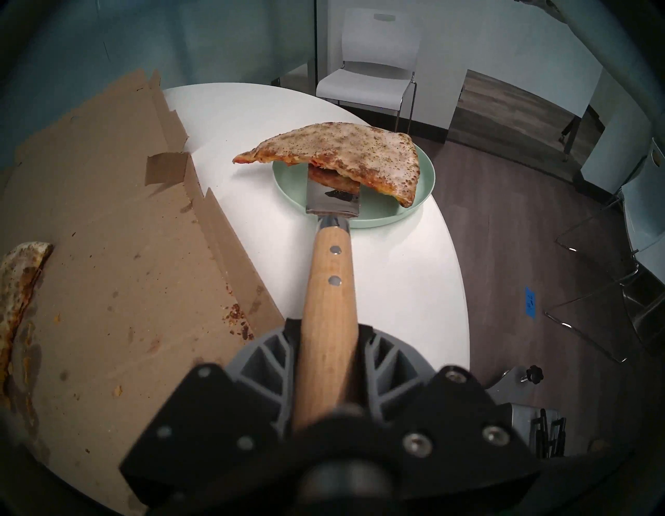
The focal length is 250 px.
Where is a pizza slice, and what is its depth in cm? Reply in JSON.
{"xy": [359, 151], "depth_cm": 23.4}
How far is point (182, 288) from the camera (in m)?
0.209
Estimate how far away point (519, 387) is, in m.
0.734
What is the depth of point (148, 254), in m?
0.228
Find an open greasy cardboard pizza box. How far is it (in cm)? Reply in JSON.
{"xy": [107, 216], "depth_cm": 25.9}
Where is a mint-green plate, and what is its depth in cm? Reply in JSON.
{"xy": [395, 216], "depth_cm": 24.1}
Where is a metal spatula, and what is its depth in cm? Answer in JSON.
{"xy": [329, 306], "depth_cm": 11.9}
